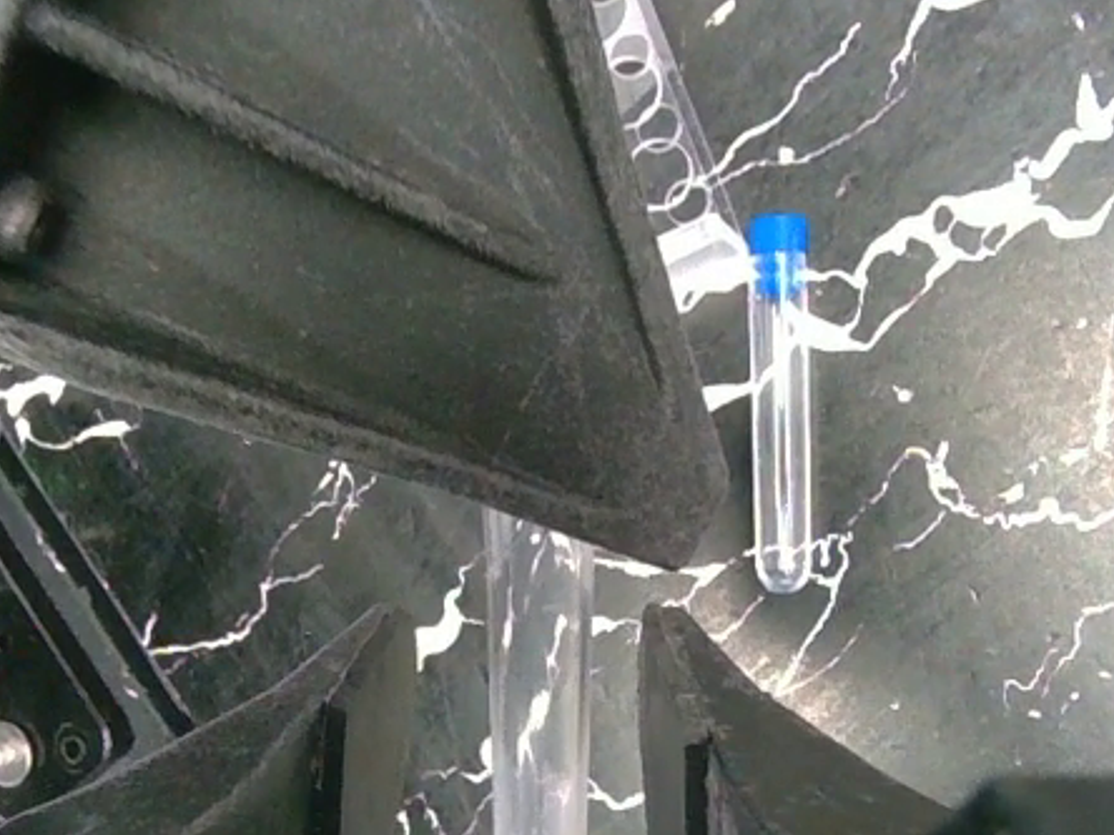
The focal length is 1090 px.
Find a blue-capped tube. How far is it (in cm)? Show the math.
Position in the image: (776, 226)
Edges: (776, 214), (786, 592)
Apparent size = √((786 − 776)² + (592 − 214)²) = 378 px
Actual size ≈ 8.5 cm
Depth = focal length × actual size ÷ apparent size = 1090 × 8.5 ÷ 378 = 24.5 cm
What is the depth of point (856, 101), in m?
0.24
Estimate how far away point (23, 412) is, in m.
0.33
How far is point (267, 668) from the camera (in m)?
0.30
